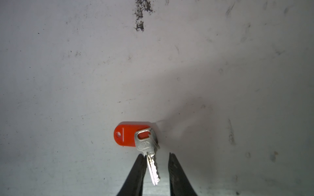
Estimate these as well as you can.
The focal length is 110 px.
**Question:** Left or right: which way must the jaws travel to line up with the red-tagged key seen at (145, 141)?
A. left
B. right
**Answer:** A.

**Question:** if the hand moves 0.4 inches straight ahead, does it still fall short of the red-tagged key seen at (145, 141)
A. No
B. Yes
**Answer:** B.

